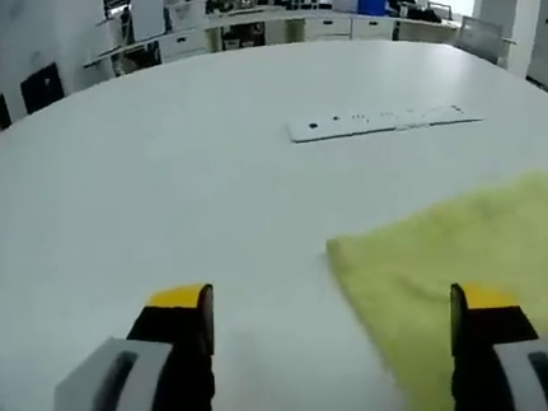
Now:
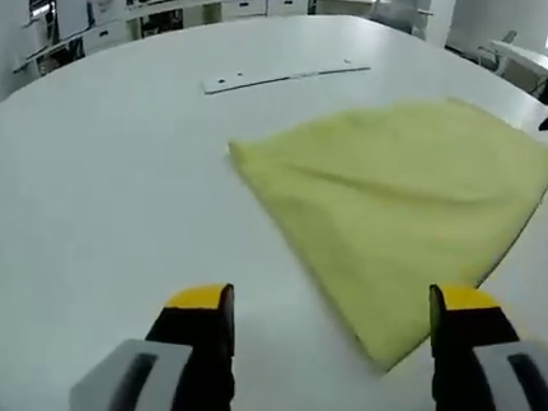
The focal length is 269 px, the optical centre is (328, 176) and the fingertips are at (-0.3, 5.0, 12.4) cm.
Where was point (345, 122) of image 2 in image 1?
[464, 212]
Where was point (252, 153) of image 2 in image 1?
[355, 258]
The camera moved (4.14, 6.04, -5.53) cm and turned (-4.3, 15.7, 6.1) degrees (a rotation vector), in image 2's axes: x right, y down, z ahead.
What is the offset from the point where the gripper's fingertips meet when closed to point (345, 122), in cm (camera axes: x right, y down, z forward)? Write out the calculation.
In image 1: (464, 212)
Lens distortion: noticeable, but triangulation still works here
With the camera's turn undone = (464, 212) rotated by (4.3, -15.7, -6.1) degrees = (382, 180)
Shift in y = 180 - 122 = 58 px
Pixels from centre = 180 - 176 = 4 px
Depth = (focal length * move down - pixels from centre * move ahead) / shift = (269 * 6.04 - 4 * (-5.53)) / 58 = (1624.76 - (-22.12)) / 58 = 1646.88 / 58 = 28.4 cm
Right of the camera = (x - centre x) * depth / focal length = (345 - 328) * 28.4 / 269 = 1.8 cm
Down from the camera = (y - centre y) * depth / focal length = (122 - 176) * 28.4 / 269 = -5.7 cm
From the fingertips = (right, down, depth) - fingertips = (1.8, -5.7, 28.4) - (-0.3, 5.0, 12.4) = (2.1, -10.7, 16.0) cm
If I closed now, would that point be between the fingertips? no
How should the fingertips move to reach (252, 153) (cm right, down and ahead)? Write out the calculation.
In image 1: (355, 258)
Lens distortion: small
With the camera's turn undone = (355, 258) rotated by (4.3, -15.7, -6.1) degrees = (288, 237)
Shift in y = 237 - 153 = 84 px
Pixels from centre = 237 - 176 = 61 px
Depth = (focal length * move down - pixels from centre * move ahead) / shift = (269 * 6.04 - 61 * (-5.53)) / 84 = (1624.76 - (-337.33)) / 84 = 1962.09 / 84 = 23.4 cm
Right of the camera ~ -6.8 cm
Down from the camera ~ -2.1 cm
From the fingertips = (right, down, depth) - fingertips = (-6.8, -2.1, 23.4) - (-0.3, 5.0, 12.4) = (-6.5, -7.1, 11.0) cm
If I closed now, would that point be between the fingertips? no
